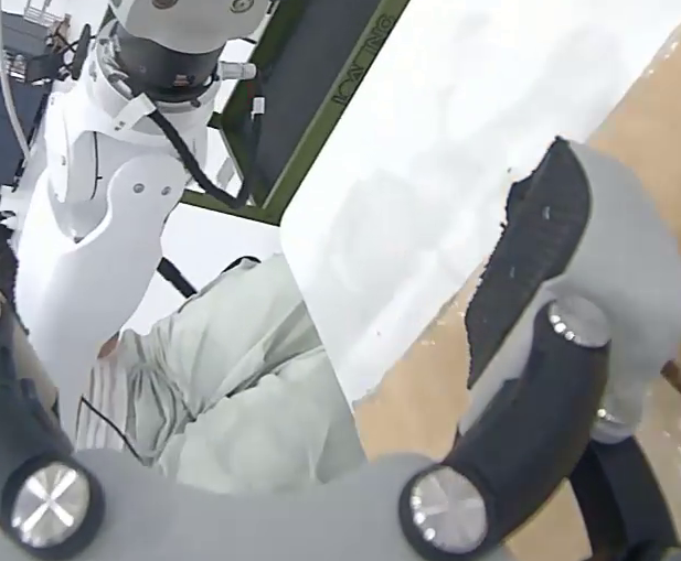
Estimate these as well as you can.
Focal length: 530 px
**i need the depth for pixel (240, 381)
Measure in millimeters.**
I'd estimate 743 mm.

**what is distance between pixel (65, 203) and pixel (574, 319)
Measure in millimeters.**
Around 305 mm, point to point.

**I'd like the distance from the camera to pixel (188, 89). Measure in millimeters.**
255 mm, roughly.

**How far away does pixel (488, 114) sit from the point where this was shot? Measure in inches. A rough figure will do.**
15 in from the camera.

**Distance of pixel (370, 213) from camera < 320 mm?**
Nope

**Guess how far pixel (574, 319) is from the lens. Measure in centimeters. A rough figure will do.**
8 cm.

